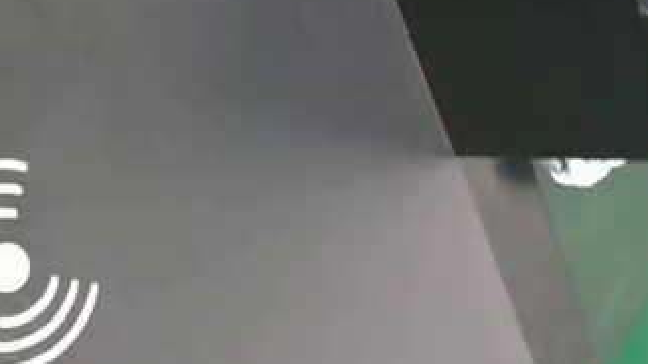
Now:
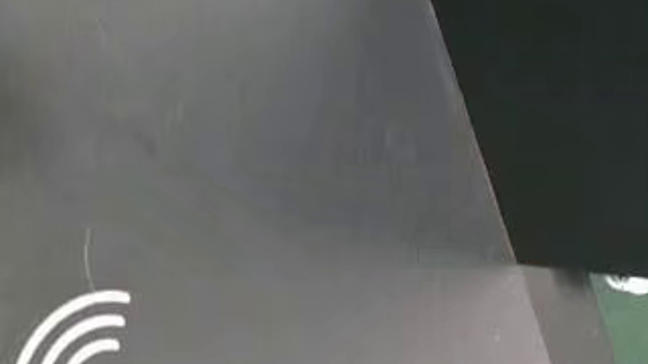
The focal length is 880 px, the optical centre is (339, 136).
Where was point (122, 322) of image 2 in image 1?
[20, 192]
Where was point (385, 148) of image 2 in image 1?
[306, 30]
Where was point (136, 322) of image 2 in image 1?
[36, 192]
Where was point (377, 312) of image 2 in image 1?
[304, 197]
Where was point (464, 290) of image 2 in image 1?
[399, 180]
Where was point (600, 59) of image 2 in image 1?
out of view
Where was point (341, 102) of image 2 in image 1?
out of view
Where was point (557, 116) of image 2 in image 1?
out of view
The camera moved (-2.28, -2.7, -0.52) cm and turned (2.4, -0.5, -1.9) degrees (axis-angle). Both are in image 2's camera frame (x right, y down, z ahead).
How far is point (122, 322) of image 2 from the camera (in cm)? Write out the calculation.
Same point in image 1: (20, 192)
Lens distortion: small
Corrected for the turn = (20, 192) rotated by (-2.4, 0.5, 1.9) degrees = (25, 218)
Disparity in y = 218 - 322 = -104 px
Pixels from centre = 218 - 136 = 82 px
Depth = (focal length * move down - pixels from centre * move ahead) / disparity = (880 * (-2.7) - 82 * (-0.52)) / (-104) = (-2376 - (-42.64)) / (-104) = -2333.36 / (-104) = 22.4 cm
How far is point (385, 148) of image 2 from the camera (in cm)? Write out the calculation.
Same point in image 1: (306, 30)
Lens distortion: small
Corrected for the turn = (306, 30) rotated by (-2.4, 0.5, 1.9) degrees = (317, 66)
Disparity in y = 66 - 148 = -82 px
Pixels from centre = 66 - 136 = -70 px
Depth = (focal length * move down - pixels from centre * move ahead) / disparity = (880 * (-2.7) - (-70) * (-0.52)) / (-82) = (-2376 - 36.4) / (-82) = -2412.4 / (-82) = 29.4 cm
